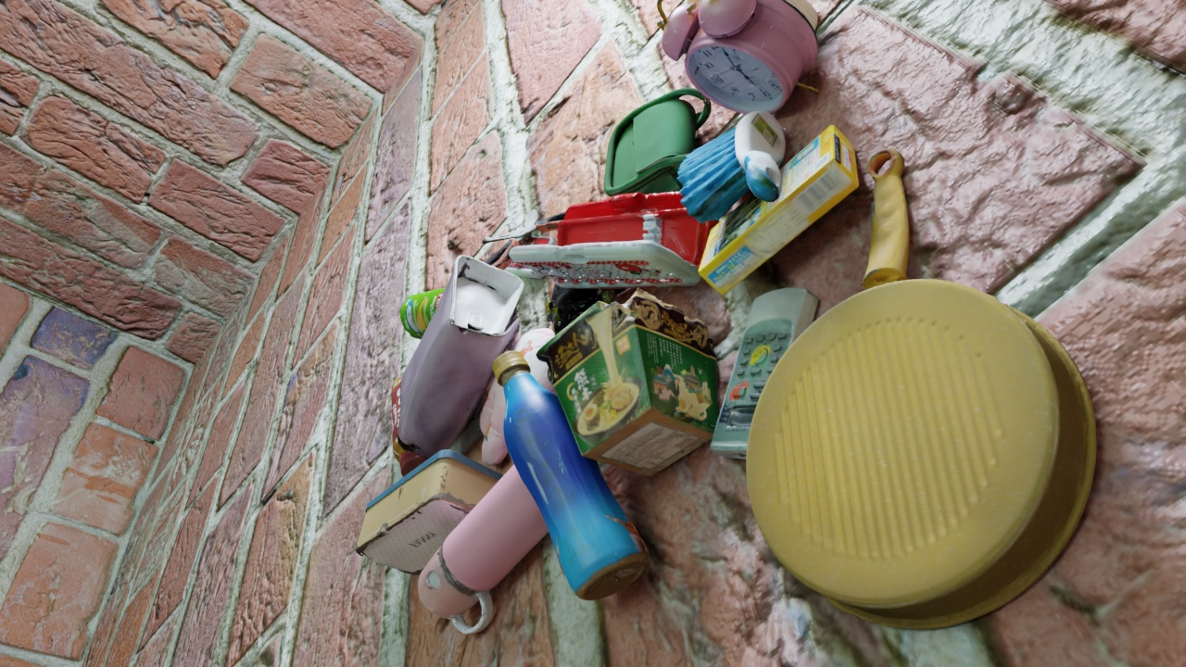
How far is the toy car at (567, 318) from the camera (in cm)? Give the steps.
Opposite edges: (591, 288), (553, 382)
True size across the line of sight ≈ 9.9 cm
Size in pixels = √((591 - 553)² + (382 - 288)²) = 101 px
Focal length ≈ 850 px
Distance = focal length × true size / size in pixels = 850 × 9.9 / 101 = 83.3 cm
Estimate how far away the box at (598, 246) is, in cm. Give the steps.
Opposite edges: (509, 250), (704, 245)
True size across the line of sight ≈ 18.5 cm
Size in pixels = √((704 - 509)² + (250 - 245)²) = 195 px
Distance = focal length × true size / size in pixels = 850 × 18.5 / 195 = 80.6 cm
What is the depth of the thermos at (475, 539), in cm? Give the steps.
Opposite edges: (526, 486), (431, 613)
True size across the line of sight ≈ 14.5 cm
Size in pixels = √((526 - 431)² + (613 - 486)²) = 159 px
Distance = focal length × true size / size in pixels = 850 × 14.5 / 159 = 77.5 cm
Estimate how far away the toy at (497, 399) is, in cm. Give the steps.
Opposite edges: (553, 331), (480, 456)
True size across the line of sight ≈ 15.4 cm
Size in pixels = √((553 - 480)² + (456 - 331)²) = 145 px
Distance = focal length × true size / size in pixels = 850 × 15.4 / 145 = 90.3 cm
